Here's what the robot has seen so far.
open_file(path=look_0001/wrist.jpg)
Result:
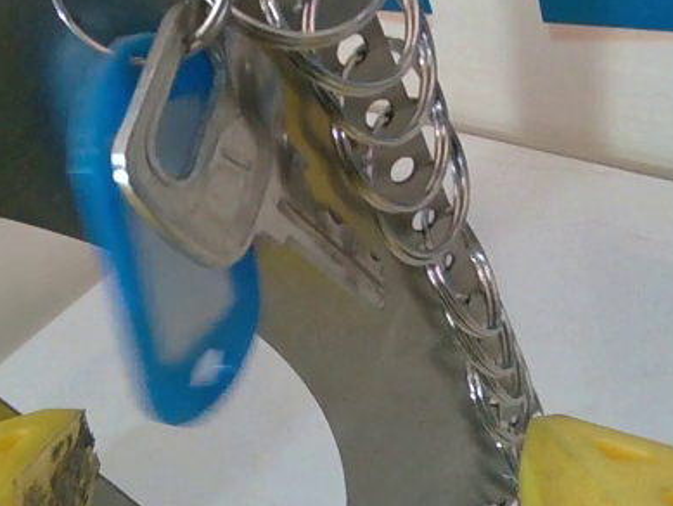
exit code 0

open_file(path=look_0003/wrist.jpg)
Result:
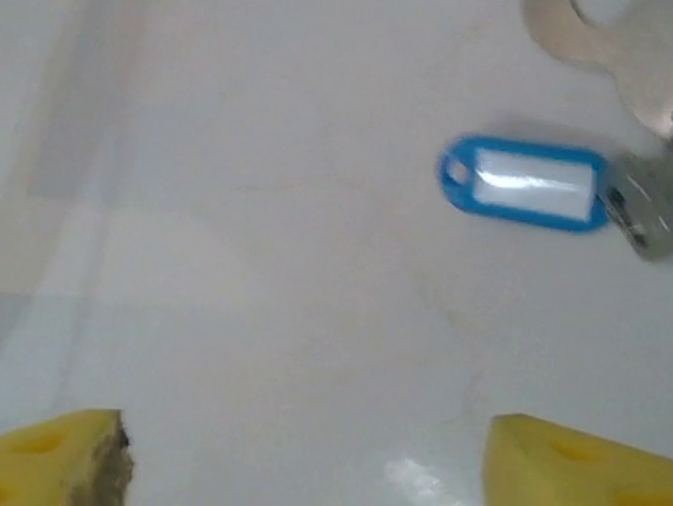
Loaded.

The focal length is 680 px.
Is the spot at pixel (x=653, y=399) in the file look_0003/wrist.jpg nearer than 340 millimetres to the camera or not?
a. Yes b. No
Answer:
a
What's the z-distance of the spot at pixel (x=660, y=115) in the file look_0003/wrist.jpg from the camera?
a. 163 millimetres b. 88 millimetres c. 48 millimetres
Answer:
a
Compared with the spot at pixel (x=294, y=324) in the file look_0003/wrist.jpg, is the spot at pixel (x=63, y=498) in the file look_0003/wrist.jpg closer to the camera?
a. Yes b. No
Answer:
a
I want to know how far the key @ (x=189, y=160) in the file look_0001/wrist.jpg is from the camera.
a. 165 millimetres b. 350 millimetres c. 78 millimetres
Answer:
c
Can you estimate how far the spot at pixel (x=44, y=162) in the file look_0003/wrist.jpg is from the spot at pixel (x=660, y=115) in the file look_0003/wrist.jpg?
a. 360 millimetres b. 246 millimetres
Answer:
a
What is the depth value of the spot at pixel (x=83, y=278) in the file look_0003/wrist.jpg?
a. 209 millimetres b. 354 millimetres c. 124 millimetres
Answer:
b
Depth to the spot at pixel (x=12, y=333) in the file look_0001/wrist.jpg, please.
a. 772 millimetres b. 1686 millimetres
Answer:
a
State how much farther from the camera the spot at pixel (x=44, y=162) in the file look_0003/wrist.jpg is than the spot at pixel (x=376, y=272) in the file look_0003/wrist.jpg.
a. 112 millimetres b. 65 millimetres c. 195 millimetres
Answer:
c
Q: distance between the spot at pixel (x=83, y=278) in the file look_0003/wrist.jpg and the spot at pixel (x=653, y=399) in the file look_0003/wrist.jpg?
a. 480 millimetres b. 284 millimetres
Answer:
b
